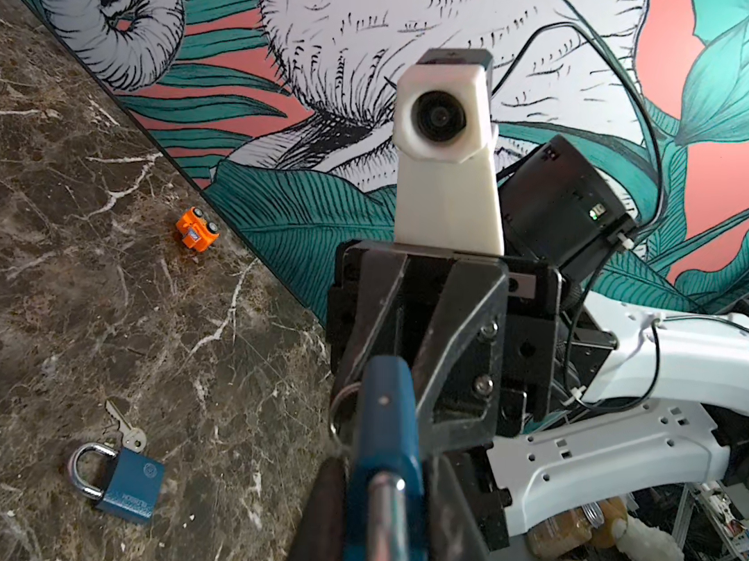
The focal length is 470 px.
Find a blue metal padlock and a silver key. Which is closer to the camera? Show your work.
Blue metal padlock: pixel (126, 498), depth ≈ 30.6 cm
Silver key: pixel (130, 435), depth ≈ 34.8 cm
Comparison: 30.6 < 34.8
Closer: blue metal padlock
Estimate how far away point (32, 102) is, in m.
0.476
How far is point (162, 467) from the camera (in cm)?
33.7
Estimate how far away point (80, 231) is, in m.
0.426
